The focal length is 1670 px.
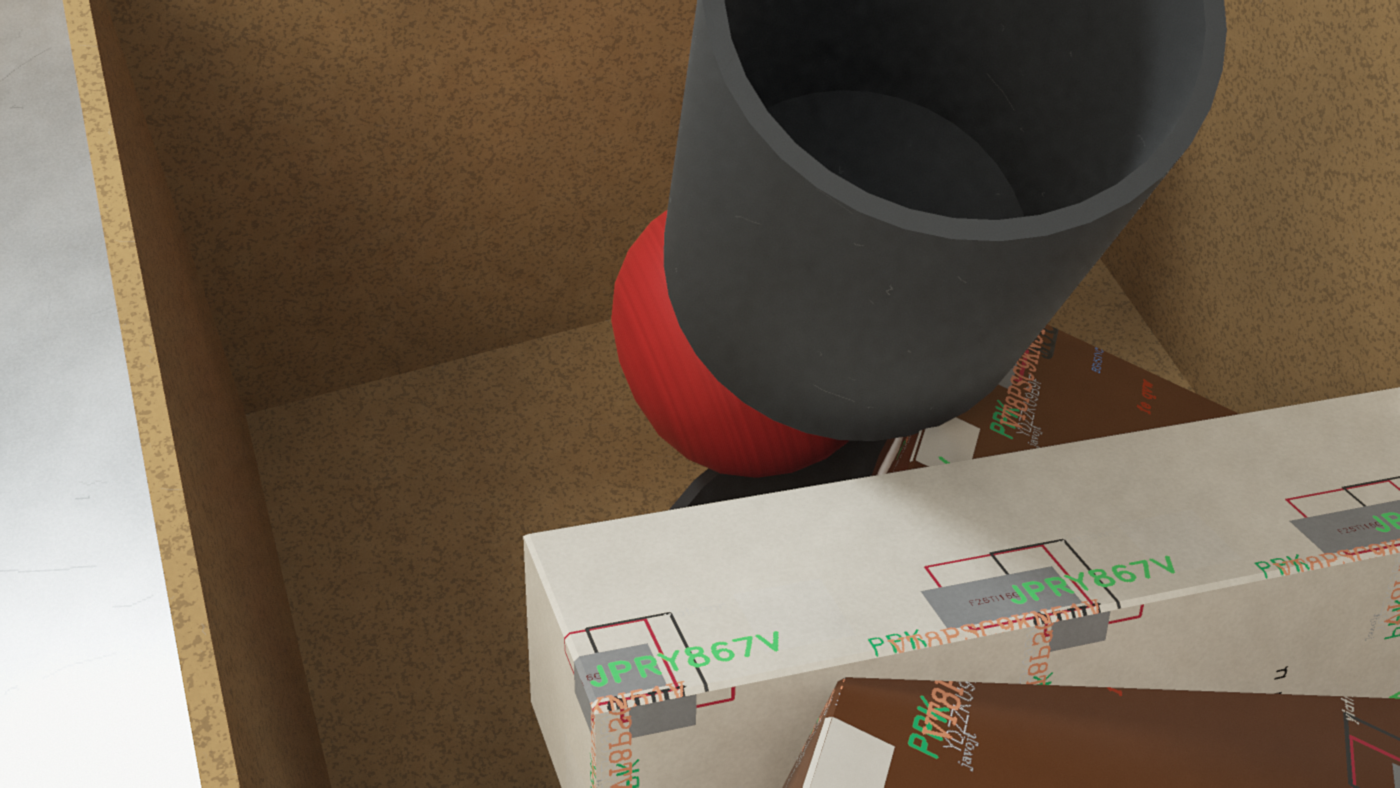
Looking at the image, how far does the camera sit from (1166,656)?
26.7cm

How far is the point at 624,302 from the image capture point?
362mm

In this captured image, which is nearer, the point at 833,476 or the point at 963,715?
the point at 963,715

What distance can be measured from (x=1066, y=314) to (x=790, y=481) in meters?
0.122

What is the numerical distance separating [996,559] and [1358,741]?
70 mm

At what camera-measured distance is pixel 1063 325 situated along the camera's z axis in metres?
0.481

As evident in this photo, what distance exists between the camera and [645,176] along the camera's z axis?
0.445m

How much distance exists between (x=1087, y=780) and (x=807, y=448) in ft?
0.418

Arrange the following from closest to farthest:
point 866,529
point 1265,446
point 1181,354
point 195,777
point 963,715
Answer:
1. point 963,715
2. point 866,529
3. point 1265,446
4. point 195,777
5. point 1181,354

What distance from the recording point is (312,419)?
45.9 centimetres

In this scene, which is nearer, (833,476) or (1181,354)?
(833,476)

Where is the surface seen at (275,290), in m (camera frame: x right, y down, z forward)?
(-0.110, -0.027, 0.430)

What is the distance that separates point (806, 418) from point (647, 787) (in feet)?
0.266

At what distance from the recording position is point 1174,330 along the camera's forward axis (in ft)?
1.530

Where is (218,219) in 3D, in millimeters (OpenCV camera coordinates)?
(-118, -43, 407)

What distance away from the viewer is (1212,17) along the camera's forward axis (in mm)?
231

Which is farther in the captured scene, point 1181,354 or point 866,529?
point 1181,354

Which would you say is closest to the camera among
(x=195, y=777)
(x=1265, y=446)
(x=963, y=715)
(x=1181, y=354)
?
(x=963, y=715)

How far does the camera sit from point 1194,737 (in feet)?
0.864

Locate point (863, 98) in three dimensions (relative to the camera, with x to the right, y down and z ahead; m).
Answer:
(0.032, -0.058, 0.325)

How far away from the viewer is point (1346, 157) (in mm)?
372

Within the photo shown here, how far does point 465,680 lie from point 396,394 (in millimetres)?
95

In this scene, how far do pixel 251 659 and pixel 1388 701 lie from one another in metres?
0.194
